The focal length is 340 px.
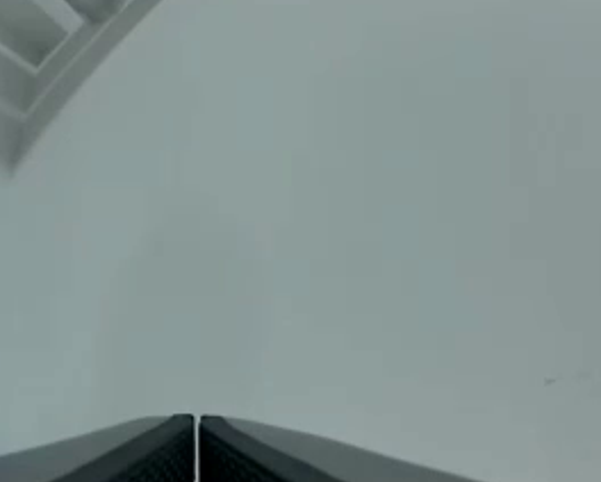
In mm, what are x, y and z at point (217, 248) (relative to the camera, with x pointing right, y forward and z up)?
(-122, 502, -12)

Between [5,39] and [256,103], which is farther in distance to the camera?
[5,39]

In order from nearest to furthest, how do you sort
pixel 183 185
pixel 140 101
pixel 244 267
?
pixel 244 267, pixel 183 185, pixel 140 101

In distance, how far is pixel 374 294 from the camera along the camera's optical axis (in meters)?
0.448

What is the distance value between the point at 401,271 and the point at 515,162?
22.1 cm

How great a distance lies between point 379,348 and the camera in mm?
430

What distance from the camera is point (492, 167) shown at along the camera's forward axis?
1.516 feet

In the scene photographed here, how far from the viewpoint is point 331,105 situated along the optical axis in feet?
1.731

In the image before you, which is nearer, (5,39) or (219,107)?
(219,107)

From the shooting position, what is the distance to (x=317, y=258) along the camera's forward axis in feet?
1.552

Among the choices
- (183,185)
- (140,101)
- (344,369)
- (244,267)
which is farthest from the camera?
(140,101)

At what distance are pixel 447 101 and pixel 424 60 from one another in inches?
3.25

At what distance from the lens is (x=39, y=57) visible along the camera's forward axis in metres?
0.757

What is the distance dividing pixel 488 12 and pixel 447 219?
387 millimetres

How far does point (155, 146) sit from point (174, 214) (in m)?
0.149

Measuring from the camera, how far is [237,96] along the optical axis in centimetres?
56.5

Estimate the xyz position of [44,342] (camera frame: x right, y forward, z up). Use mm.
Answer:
(-475, 514, -197)

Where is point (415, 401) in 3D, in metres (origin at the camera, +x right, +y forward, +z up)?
(0.147, 0.406, -0.192)

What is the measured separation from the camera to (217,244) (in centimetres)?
50.3

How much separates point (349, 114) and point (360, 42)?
0.488 feet

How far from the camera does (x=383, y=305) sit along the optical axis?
0.443 meters

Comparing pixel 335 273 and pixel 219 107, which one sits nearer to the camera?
pixel 335 273

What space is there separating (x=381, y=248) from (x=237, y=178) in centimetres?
23.7
